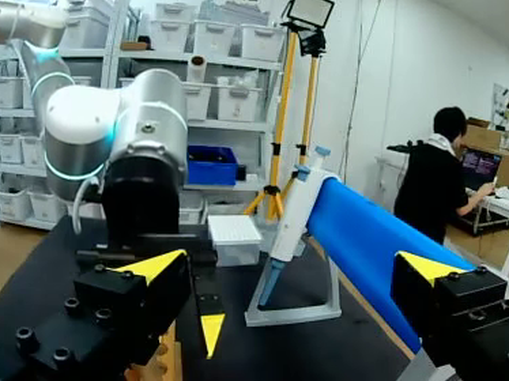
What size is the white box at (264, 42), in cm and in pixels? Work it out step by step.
Physical size: about 26.3 cm
Opposite edges: (242, 41), (282, 44)
Apparent size = sqrt((282 - 242)^2 + (44 - 41)^2) = 40 px
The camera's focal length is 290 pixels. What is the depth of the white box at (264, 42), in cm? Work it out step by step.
Distance from the camera = focal length * physical size / apparent size = 290 * 26.3 / 40 = 190.7 cm
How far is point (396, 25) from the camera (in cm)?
267.9
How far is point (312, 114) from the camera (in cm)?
255.2
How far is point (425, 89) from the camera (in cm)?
292.7
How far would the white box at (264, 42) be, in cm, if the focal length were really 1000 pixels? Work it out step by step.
Distance from the camera = focal length * physical size / apparent size = 1000 * 26.3 / 40 = 657.5 cm
